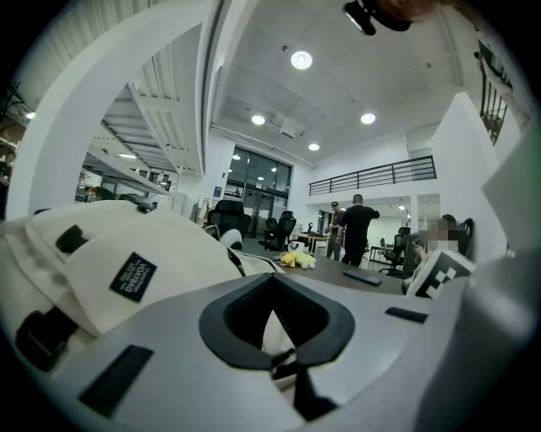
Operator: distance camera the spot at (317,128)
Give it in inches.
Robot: Looks like 202.6 inches.
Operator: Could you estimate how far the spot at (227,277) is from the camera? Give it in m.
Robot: It's about 0.175 meters away.
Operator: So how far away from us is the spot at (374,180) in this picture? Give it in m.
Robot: Around 4.089 meters.
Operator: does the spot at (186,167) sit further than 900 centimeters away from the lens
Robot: No.
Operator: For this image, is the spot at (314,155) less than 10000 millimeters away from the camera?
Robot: Yes.
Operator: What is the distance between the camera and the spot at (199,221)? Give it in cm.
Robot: Roughly 482.7 centimeters from the viewpoint.
